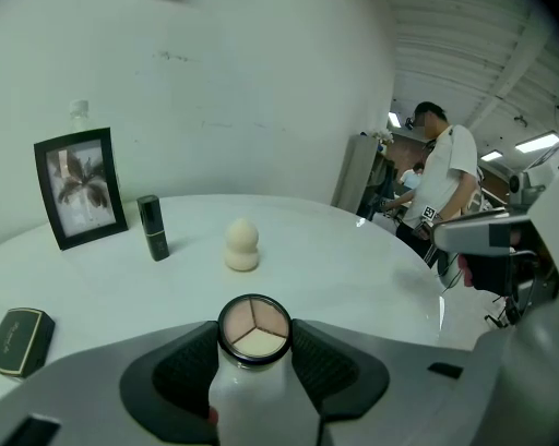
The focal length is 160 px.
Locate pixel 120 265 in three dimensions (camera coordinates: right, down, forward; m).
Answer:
(-0.181, 0.046, 0.134)

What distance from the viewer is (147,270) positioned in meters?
0.141

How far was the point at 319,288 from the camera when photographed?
178 mm

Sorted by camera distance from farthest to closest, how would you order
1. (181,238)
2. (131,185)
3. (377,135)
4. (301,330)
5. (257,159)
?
(377,135), (257,159), (131,185), (181,238), (301,330)

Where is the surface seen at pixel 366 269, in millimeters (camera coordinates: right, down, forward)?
(128, 66, 227)

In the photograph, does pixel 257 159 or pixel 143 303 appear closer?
pixel 143 303

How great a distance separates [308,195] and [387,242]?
0.535 m

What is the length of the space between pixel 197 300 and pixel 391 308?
8.55 inches

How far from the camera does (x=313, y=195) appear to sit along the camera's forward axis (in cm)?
86.5

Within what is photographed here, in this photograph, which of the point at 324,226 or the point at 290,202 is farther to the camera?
the point at 290,202

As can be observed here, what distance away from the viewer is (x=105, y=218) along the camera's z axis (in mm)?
162

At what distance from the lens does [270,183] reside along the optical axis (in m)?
0.599

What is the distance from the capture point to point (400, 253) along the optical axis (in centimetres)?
29.9

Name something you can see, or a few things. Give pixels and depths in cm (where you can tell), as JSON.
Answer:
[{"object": "black lipstick", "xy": [152, 228], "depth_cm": 14.0}, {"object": "round three-shade compact", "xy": [253, 327], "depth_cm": 8.6}, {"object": "beige sponge", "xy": [242, 243], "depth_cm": 16.0}, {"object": "square black compact", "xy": [20, 340]}]

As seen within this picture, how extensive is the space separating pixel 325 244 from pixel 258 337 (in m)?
0.209

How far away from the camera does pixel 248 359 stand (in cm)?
7.3

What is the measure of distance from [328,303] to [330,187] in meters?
0.888

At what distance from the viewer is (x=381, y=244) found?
315 mm
